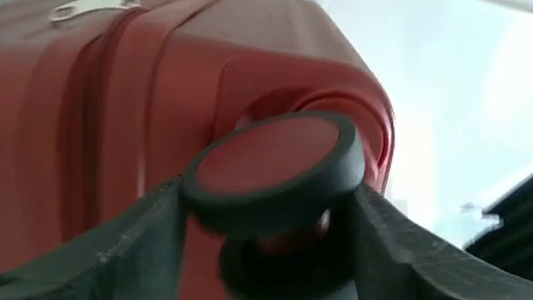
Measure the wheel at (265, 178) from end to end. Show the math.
True span ~ 5.1 cm
Opposite edges: (186, 202), (362, 150)
Span in pixels = sqrt((362 - 186)**2 + (202 - 150)**2) = 184 px
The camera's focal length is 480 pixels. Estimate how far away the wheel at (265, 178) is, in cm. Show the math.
Distance from the camera = focal length * true span / span in pixels = 480 * 5.1 / 184 = 13.3 cm
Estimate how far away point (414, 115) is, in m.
0.92
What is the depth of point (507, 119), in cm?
91.0
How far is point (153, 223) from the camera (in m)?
0.11
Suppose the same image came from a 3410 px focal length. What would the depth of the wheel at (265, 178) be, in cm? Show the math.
Distance from the camera = focal length * true span / span in pixels = 3410 * 5.1 / 184 = 94.5 cm
